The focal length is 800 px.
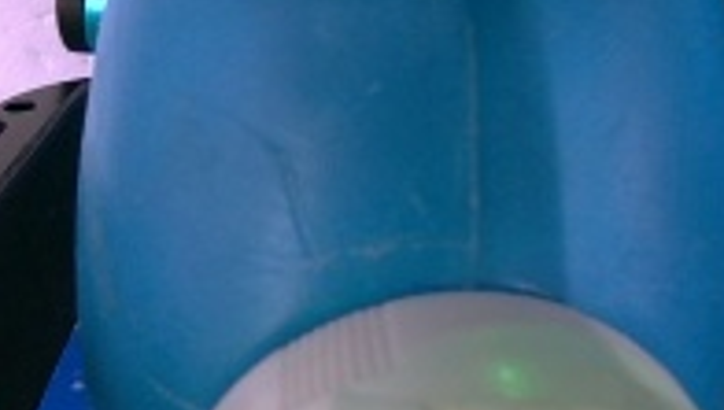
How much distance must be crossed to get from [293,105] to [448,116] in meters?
0.012

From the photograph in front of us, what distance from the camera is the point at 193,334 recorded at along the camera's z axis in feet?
0.208

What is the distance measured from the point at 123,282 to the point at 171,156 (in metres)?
0.012

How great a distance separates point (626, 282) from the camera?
0.066 m

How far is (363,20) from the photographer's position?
62mm

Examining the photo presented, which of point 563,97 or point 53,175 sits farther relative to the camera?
point 53,175

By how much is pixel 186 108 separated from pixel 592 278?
0.114 ft

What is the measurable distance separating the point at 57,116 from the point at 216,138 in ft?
0.125

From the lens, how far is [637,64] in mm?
66

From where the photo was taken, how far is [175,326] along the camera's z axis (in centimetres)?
6.4

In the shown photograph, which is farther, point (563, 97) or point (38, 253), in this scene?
point (38, 253)

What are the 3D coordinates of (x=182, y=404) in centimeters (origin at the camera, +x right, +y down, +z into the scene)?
(-1.4, 1.6, 6.5)

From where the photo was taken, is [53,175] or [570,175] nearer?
[570,175]

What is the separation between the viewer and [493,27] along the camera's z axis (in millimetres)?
63

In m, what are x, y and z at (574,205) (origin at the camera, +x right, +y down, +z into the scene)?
(0.016, 0.000, 0.064)

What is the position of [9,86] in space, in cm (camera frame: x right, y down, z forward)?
(-12.5, -4.2, 27.3)

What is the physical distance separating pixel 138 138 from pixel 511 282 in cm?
3.2

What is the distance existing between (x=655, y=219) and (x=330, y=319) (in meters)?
0.027

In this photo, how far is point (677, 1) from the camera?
68mm

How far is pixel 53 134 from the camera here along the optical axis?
88 millimetres

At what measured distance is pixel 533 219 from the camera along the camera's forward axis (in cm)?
6.4
